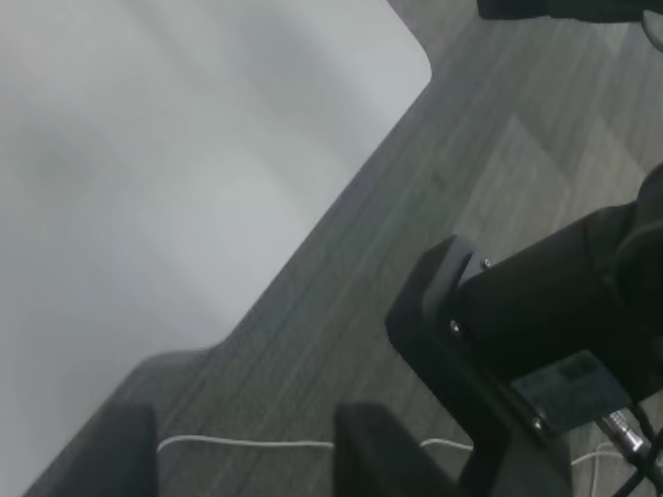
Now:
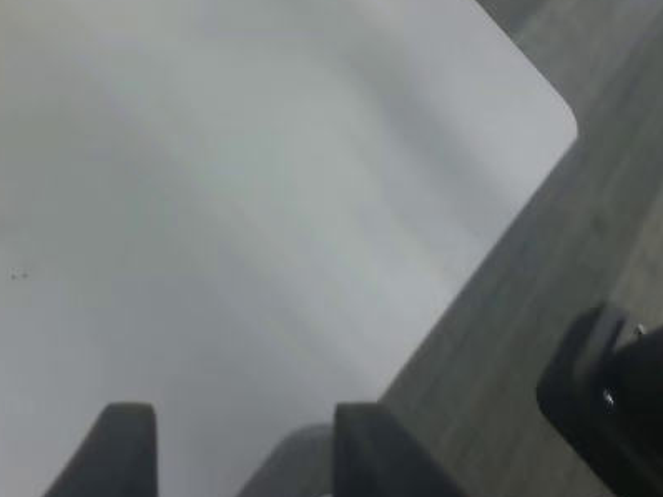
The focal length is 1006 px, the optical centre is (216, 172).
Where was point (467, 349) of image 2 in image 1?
[312, 297]
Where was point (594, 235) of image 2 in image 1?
[433, 189]
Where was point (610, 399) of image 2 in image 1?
[456, 329]
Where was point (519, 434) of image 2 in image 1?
[357, 378]
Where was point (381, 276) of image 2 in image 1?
[241, 204]
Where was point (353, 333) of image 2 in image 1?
[211, 260]
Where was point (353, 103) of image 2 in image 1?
[217, 29]
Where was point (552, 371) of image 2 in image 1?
[402, 302]
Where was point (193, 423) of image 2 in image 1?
[43, 347]
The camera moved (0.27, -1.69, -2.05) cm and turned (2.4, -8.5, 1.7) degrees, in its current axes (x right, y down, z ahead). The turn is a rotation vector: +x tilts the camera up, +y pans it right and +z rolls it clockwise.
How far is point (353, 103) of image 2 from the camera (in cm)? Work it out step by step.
In image 1: (217, 29)
Lens distortion: small
With the camera's turn undone = (217, 29) rotated by (-2.4, 8.5, -1.7) degrees = (363, 68)
Parallax in y = 68 - 103 = -35 px
Pixels from centre = 68 - 172 = -104 px
Depth = (focal length * move down - pixels from centre * move ahead) / parallax = (1006 * (-1.69) - (-104) * (-2.05)) / (-35) = (-1700.14 - 213.2) / (-35) = -1913.34 / (-35) = 54.7 cm
